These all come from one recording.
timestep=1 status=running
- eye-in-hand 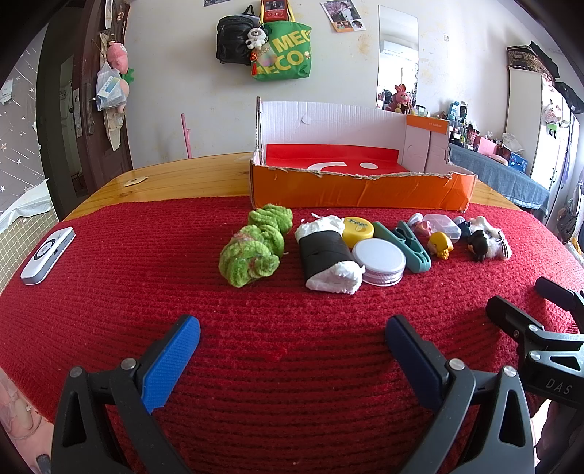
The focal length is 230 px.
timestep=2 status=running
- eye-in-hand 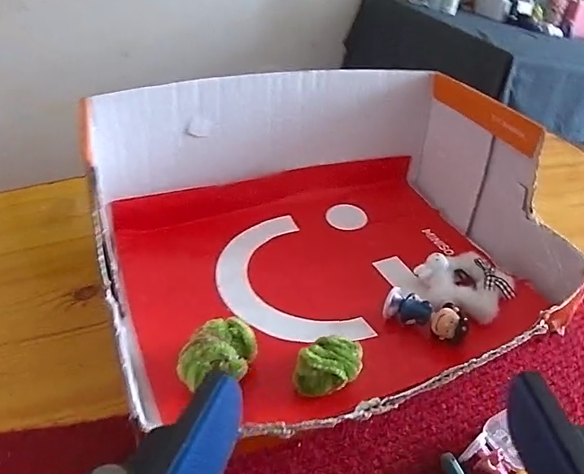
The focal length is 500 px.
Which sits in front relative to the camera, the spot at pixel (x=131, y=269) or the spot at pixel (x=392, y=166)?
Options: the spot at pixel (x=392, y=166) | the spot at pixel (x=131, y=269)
the spot at pixel (x=131, y=269)
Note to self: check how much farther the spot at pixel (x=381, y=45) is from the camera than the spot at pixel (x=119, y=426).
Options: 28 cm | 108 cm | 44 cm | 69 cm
108 cm
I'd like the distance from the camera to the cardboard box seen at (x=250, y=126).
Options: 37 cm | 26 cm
37 cm
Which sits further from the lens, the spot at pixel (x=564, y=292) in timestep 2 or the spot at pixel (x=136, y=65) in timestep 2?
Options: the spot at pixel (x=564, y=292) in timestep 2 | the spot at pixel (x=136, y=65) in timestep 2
the spot at pixel (x=136, y=65) in timestep 2
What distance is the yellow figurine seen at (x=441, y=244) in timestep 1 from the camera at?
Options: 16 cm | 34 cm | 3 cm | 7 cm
16 cm
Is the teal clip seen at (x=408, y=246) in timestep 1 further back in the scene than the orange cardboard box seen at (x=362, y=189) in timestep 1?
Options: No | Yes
No
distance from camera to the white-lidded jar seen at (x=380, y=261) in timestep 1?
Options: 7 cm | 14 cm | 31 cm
14 cm
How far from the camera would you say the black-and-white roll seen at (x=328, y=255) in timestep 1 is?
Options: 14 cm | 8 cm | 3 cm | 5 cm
14 cm
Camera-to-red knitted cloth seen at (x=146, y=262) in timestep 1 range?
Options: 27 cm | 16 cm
16 cm
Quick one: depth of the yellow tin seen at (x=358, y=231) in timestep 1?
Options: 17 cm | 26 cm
17 cm
